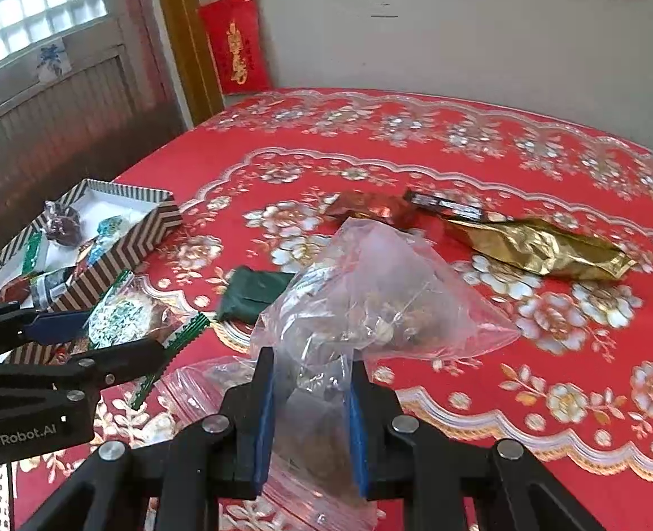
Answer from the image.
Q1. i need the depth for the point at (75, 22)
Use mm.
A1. 439 millimeters

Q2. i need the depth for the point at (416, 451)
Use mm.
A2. 65 millimeters

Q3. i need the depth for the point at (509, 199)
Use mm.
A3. 321 millimeters

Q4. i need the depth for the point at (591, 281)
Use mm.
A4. 228 millimeters

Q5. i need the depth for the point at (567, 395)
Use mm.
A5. 169 millimeters

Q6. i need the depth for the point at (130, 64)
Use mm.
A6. 599 millimeters

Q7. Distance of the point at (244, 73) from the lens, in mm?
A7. 727 millimeters

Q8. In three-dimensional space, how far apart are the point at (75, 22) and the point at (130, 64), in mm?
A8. 181 millimeters

